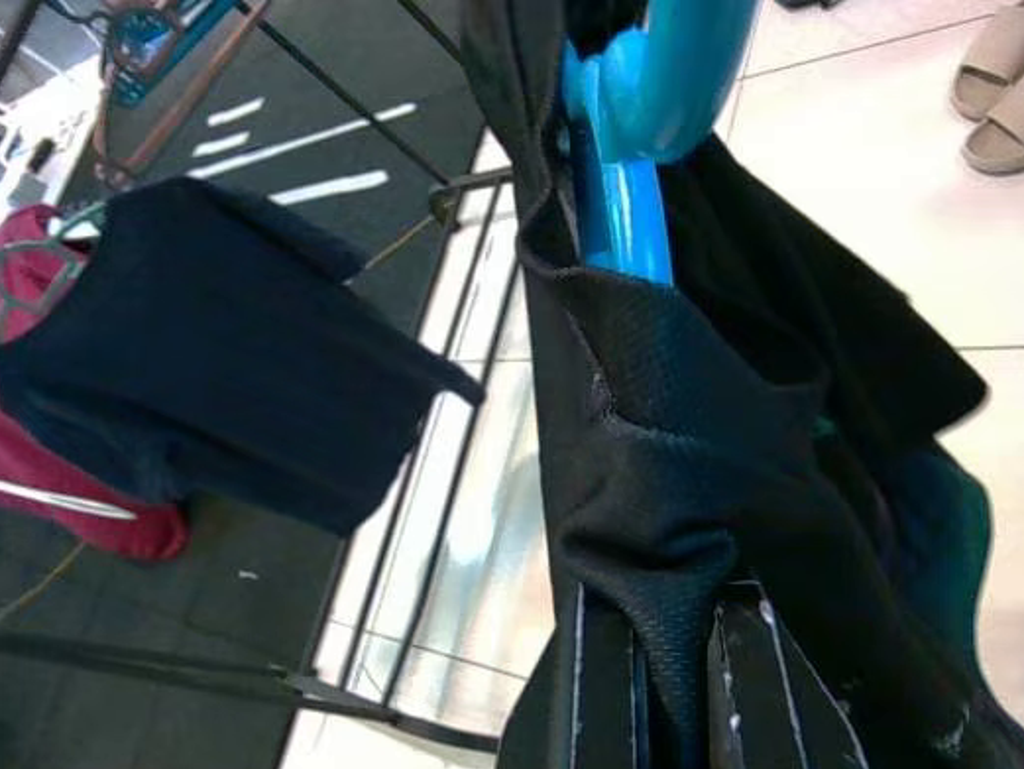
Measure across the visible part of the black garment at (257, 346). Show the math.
Actual size: about 38.9 cm
Edge pixels: (140, 497), (339, 244)
Size in the image = sqrt((339 - 140)^2 + (497 - 244)^2) = 322 px
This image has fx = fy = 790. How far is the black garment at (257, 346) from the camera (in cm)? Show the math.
Depth = focal length * actual size / size in the image = 790 * 38.9 / 322 = 95.4 cm
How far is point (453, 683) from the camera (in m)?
1.236
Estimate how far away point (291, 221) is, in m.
0.888
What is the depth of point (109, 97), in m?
0.941
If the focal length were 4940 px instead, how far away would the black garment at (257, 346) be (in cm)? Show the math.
Depth = focal length * actual size / size in the image = 4940 * 38.9 / 322 = 596.8 cm
